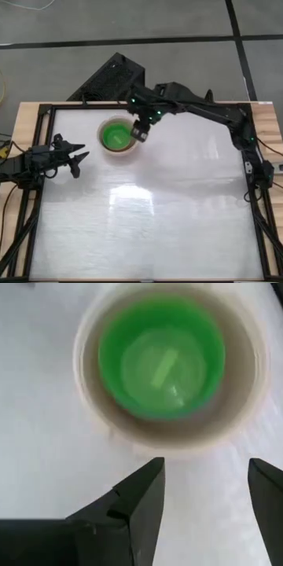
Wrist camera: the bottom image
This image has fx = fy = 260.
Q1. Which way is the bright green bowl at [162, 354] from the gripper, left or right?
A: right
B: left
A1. B

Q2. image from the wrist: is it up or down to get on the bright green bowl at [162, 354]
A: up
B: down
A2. A

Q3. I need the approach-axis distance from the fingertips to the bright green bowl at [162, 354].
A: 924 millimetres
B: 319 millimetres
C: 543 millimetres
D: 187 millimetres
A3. D

